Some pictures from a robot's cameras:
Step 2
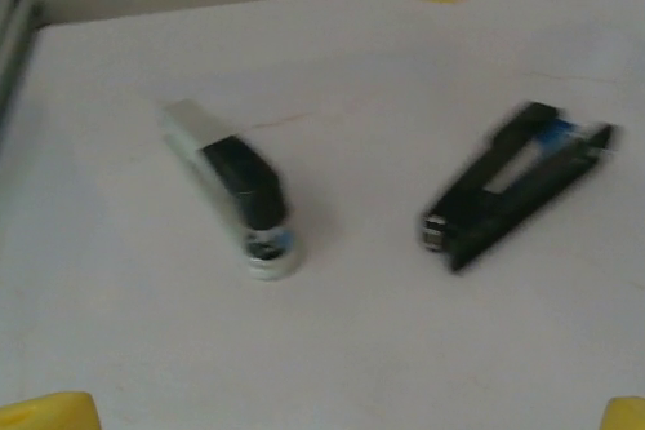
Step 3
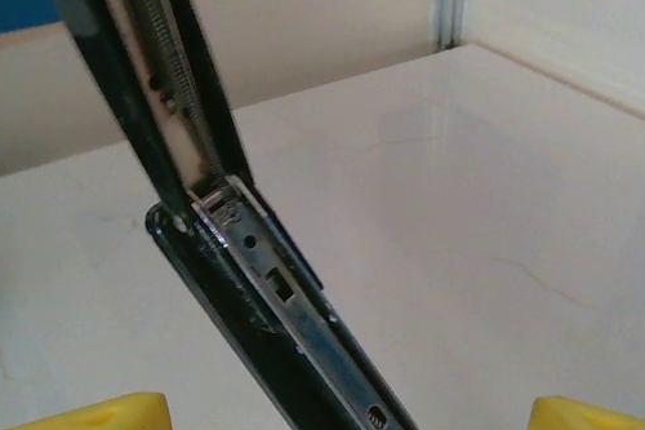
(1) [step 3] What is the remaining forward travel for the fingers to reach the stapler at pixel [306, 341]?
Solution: Approximately 51 millimeters.
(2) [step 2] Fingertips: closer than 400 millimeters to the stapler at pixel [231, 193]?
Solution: yes
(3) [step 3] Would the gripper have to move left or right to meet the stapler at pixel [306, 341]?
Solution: From what I can see, left.
